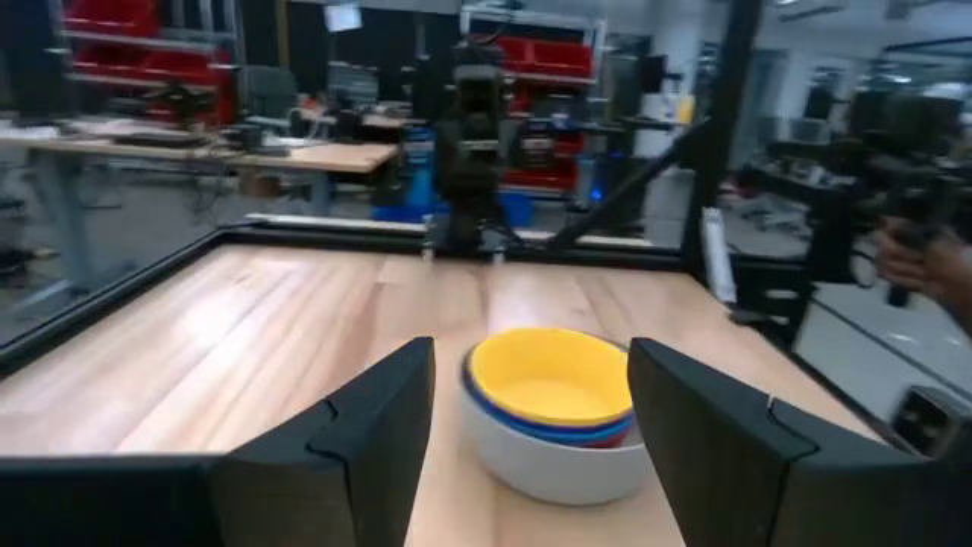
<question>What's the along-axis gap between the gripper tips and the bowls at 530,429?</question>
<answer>Along the tool axis, the bowls at 530,429 sits beyond the tool tip by 15.1 centimeters.</answer>
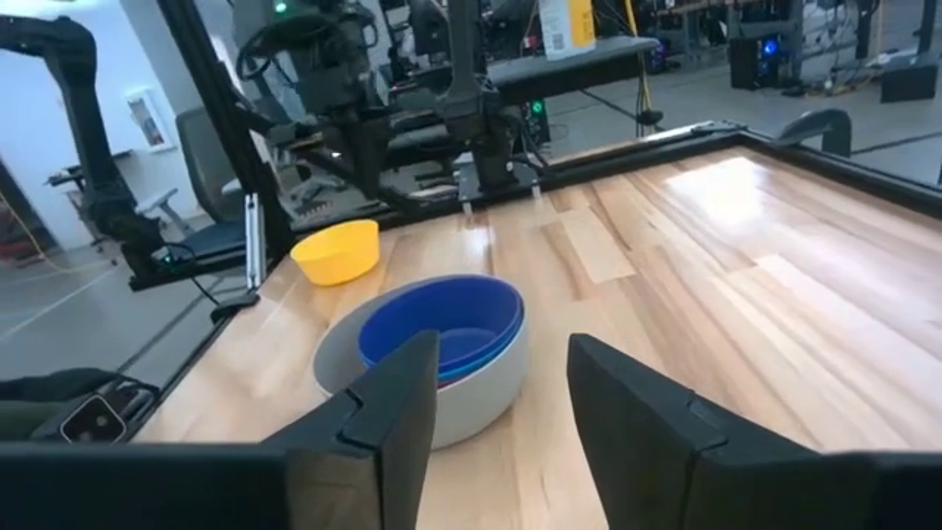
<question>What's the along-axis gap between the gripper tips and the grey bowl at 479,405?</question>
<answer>Along the tool axis, the grey bowl at 479,405 sits beyond the tool tip by 15.2 centimeters.</answer>
